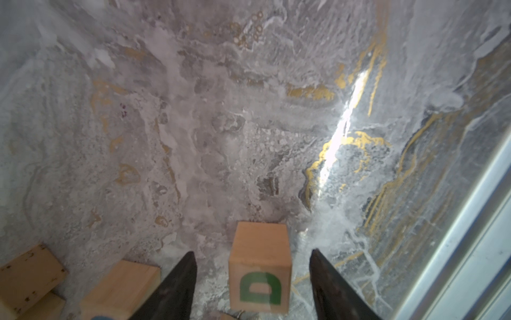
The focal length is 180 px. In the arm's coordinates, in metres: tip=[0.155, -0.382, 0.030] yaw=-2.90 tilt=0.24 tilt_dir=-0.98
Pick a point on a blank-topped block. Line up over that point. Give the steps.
Blank-topped block: pixel (259, 259)
Where the gripper would land: (253, 259)
Offset right in the picture ≈ 0.003 m
Offset up in the picture ≈ 0.009 m
Picture right, in the arm's axes = (cos(yaw), sin(yaw)) = (cos(-2.90), sin(-2.90)) = (-0.971, -0.239)
Picture up, in the arm's axes = (-sin(yaw), cos(yaw)) = (0.239, -0.971)
Move = offset right · picture right + offset up · picture up = 0.003 · (-0.971, -0.239) + 0.009 · (0.239, -0.971) = (-0.001, -0.009) m
Target = tip + move = (0.155, -0.382) + (-0.001, -0.009) = (0.154, -0.391) m
Distance to move = √((-0.001)² + (-0.009)²) = 0.009 m
Already lined up (within 0.02 m)? 0.009 < 0.02, so yes
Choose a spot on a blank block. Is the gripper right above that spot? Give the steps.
Blank block: pixel (50, 306)
Where the gripper would land: (253, 259)
Offset right in the picture ≈ -0.153 m
Offset up in the picture ≈ -0.060 m
Picture right, in the arm's axes = (cos(yaw), sin(yaw)) = (cos(-2.90), sin(-2.90)) = (-0.971, -0.239)
Picture up, in the arm's axes = (-sin(yaw), cos(yaw)) = (0.239, -0.971)
Move = offset right · picture right + offset up · picture up = -0.153 · (-0.971, -0.239) + (-0.060) · (0.239, -0.971) = (0.134, 0.095) m
Target = tip + move = (0.155, -0.382) + (0.134, 0.095) = (0.289, -0.287) m
Distance to move = √(0.134² + 0.095²) = 0.164 m
Lined up (within 0.02 m)? 0.164 ≥ 0.02, so no
